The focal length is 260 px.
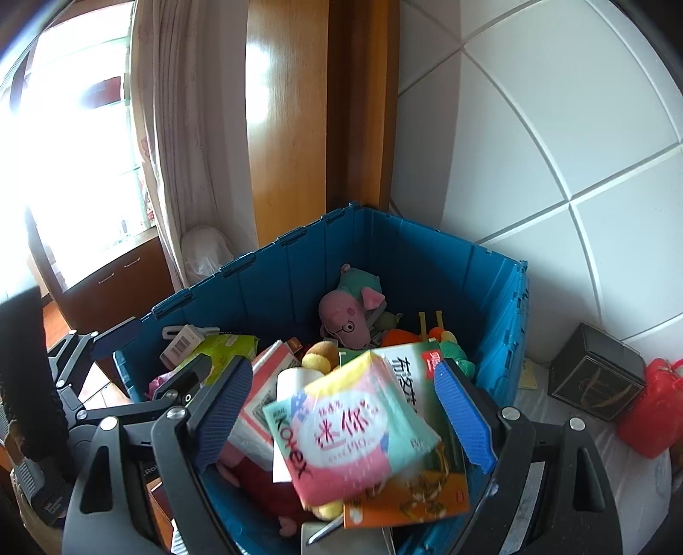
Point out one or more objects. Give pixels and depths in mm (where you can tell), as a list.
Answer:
- pink pig plush (345, 318): 519 mm
- orange-and-green box (422, 482): 133 mm
- blue crate (281, 265): 448 mm
- red plastic container (653, 410)
- dark box (598, 376)

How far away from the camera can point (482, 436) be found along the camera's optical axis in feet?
0.198

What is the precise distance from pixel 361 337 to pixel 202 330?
0.310 meters

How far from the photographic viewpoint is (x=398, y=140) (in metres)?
0.573

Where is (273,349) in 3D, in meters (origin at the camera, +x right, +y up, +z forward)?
(-0.073, -0.066, 0.272)

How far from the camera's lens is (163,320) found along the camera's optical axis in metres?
0.293

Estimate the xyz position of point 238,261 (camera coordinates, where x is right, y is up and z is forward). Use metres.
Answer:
(-0.156, 0.042, 0.379)

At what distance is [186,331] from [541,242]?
2.339 ft

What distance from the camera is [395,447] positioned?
0.392ft

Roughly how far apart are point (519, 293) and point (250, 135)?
77.5 centimetres

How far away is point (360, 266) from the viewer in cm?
65.5

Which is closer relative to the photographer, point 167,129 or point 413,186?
point 413,186

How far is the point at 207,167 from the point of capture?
1.126m

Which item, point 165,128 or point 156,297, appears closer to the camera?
point 165,128

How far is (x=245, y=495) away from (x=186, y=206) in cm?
131.8

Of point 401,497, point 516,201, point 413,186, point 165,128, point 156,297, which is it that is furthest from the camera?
point 156,297

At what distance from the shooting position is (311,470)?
0.120m

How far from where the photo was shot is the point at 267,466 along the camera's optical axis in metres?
0.200
